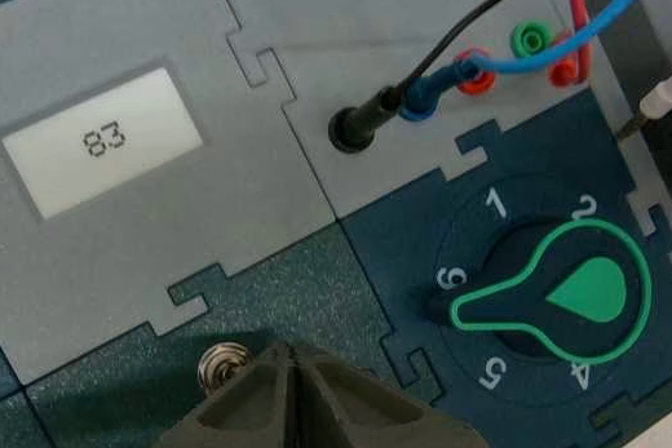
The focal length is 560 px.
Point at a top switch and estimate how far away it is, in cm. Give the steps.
Pixel: (222, 364)
Edge pixels: (199, 380), (242, 343)
Apparent span = sqrt((242 - 199)^2 + (380 - 343)^2) = 57 px
Real span ≈ 1.6 cm
Depth = focal length * real span / apparent span = 560 * 1.6 / 57 = 15.7 cm
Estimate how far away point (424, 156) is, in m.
0.17
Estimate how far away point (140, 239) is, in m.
0.15
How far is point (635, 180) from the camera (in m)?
0.19
